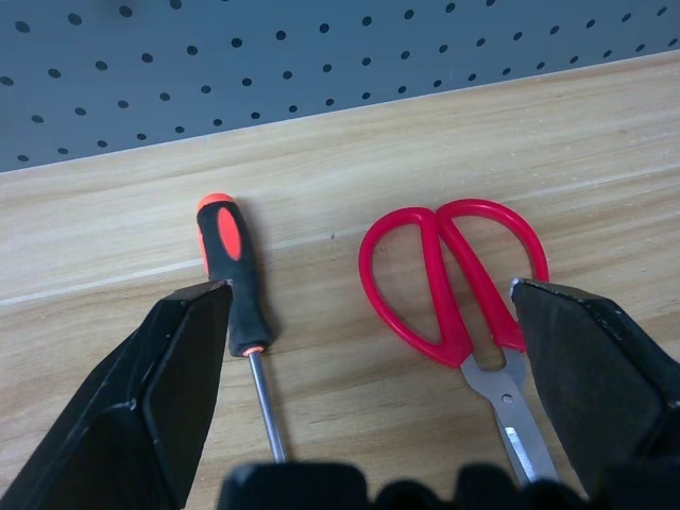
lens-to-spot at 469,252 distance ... 200mm
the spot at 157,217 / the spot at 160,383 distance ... 190mm
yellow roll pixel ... no yellow roll visible
